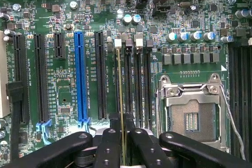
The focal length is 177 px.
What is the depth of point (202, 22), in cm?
19.0
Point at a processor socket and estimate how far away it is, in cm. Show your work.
Location: (191, 116)
Opposite edges: (160, 114), (225, 111)
Size in pixels = √((225 - 160)² + (114 - 111)²) = 65 px
Actual size ≈ 7.2 cm
Depth = focal length × actual size / size in pixels = 177 × 7.2 / 65 = 19.6 cm
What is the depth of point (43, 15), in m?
0.184
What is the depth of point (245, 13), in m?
0.184
